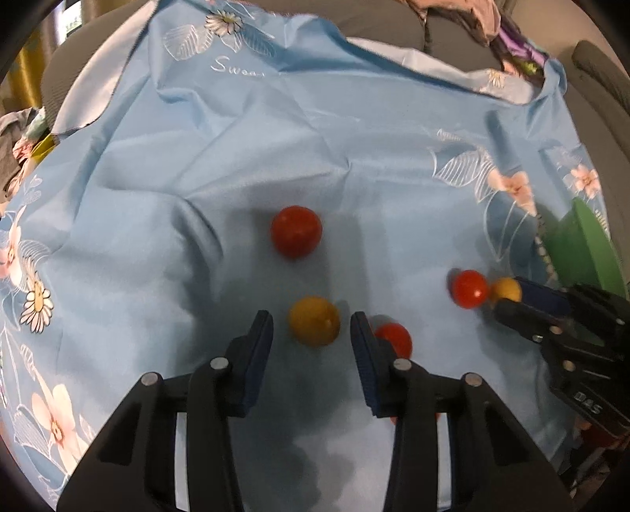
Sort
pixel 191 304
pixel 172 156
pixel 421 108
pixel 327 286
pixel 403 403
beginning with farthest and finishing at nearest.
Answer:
pixel 421 108
pixel 172 156
pixel 327 286
pixel 191 304
pixel 403 403

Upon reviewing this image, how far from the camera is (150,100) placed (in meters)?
0.20

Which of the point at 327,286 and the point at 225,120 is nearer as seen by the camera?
the point at 327,286

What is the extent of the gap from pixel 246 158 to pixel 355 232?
0.09 metres

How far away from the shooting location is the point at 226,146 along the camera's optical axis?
0.16 metres

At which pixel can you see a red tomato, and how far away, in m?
[296, 231], 0.134 m

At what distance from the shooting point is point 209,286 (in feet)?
0.42

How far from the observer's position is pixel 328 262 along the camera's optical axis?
15.4 cm

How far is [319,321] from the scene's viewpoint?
11.4 centimetres

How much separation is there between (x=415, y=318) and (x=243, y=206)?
0.13 metres

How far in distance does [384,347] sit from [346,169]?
114mm

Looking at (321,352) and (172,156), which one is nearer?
(321,352)

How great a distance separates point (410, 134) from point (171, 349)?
11.25 inches

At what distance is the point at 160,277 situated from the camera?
99 millimetres

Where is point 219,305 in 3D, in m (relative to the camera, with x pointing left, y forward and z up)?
(0.056, 0.130, -0.028)

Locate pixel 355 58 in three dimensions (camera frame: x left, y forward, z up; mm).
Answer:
(-68, 303, 340)

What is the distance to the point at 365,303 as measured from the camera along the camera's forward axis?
0.474 ft

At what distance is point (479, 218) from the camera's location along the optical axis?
0.19 metres
